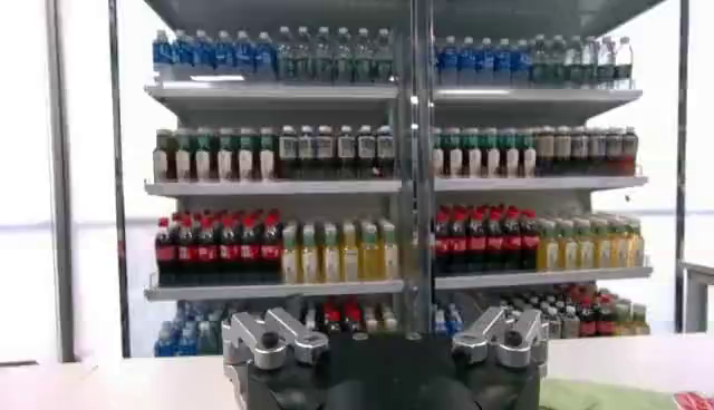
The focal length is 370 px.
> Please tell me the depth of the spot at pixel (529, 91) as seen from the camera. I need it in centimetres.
about 142.8 cm
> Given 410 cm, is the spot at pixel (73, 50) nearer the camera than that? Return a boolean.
true
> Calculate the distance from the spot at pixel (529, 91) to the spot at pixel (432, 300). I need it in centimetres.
about 89.0 cm
